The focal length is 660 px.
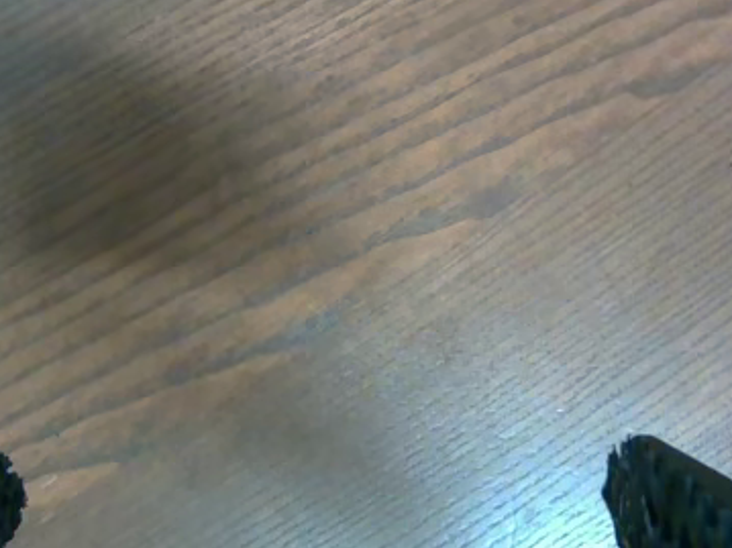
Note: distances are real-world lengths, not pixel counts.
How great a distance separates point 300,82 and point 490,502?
17.3 cm

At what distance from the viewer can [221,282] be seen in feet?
0.81

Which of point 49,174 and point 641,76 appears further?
point 641,76

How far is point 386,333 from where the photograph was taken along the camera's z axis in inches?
9.81

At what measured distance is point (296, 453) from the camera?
24.2cm

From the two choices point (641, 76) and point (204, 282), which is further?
point (641, 76)

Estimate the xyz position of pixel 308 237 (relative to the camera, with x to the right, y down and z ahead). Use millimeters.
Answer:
(-22, -14, 251)

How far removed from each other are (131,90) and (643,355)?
0.722 ft

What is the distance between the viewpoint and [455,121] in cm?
26.0

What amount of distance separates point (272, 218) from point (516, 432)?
0.12 meters

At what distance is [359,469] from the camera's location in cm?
24.3

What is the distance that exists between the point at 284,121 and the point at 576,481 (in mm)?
172

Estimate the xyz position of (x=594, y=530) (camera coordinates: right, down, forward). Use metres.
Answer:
(0.081, 0.092, 0.248)

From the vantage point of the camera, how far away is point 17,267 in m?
0.24

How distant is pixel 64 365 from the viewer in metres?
0.24

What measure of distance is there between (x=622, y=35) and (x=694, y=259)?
9.3 centimetres

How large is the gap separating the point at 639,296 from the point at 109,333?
0.20 meters

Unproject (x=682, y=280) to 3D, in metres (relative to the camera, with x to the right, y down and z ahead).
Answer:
(0.118, 0.002, 0.260)

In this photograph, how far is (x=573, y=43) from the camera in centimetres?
26.7

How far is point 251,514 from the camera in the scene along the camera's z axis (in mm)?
239

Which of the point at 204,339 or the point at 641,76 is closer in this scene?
the point at 204,339
